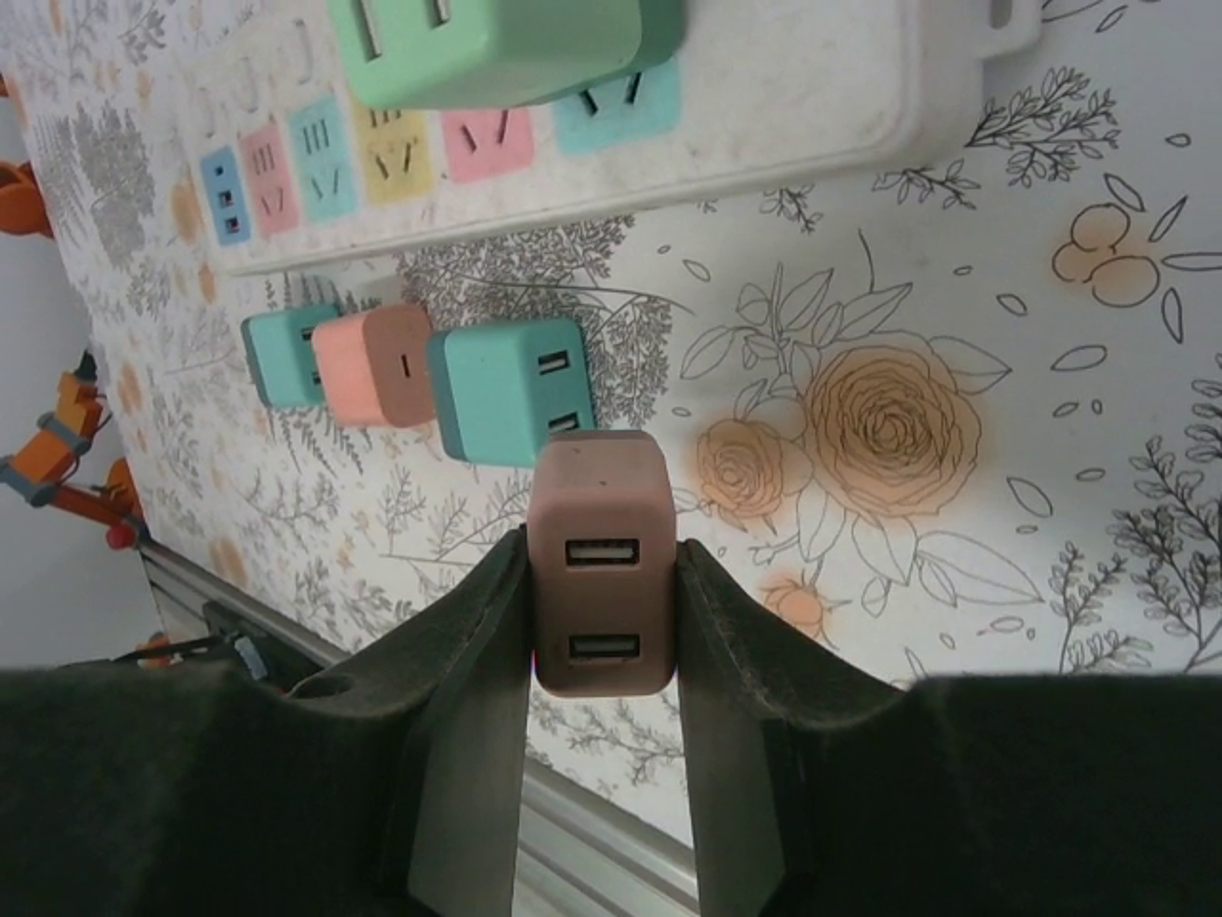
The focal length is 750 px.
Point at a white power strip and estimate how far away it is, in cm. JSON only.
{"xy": [783, 90], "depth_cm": 12.3}
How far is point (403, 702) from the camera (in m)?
0.07
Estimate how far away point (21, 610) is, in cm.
68.8
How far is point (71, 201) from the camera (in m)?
0.56
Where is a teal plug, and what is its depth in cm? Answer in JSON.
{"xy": [510, 383], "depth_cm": 20.4}
